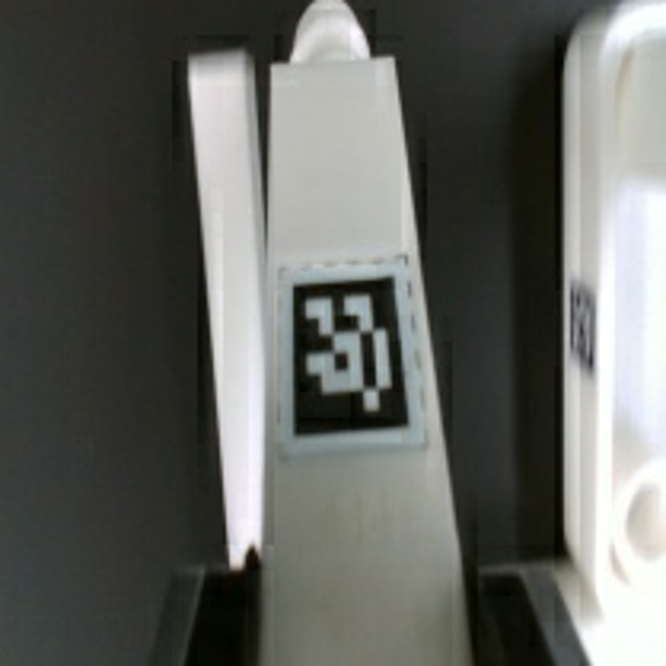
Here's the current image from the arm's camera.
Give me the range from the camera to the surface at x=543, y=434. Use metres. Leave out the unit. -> 0.24
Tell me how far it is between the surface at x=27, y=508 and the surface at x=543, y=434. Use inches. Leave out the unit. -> 10
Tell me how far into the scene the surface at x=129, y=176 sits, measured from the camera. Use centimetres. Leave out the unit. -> 22
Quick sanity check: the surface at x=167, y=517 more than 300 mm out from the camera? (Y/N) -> N
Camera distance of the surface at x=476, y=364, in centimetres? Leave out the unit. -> 24
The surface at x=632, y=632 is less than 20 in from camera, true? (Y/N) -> Y
